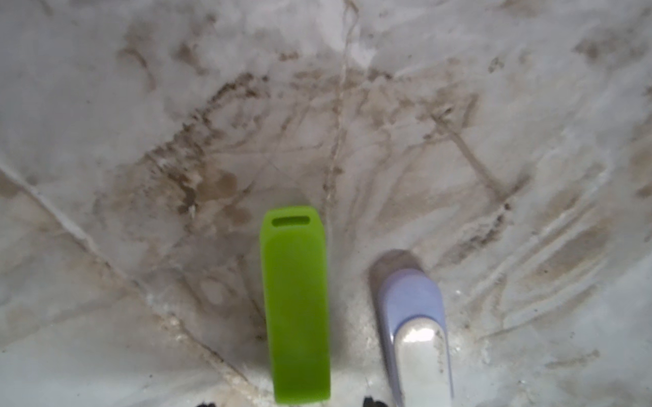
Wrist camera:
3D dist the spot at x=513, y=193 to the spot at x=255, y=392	10.0 cm
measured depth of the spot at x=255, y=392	10.8 cm
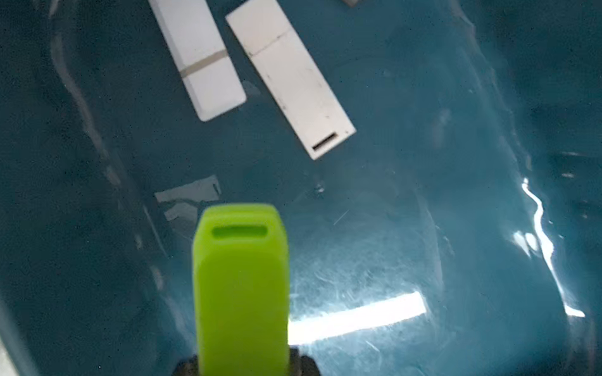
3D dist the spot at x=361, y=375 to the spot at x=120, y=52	14.0 cm
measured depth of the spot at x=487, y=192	16.1 cm
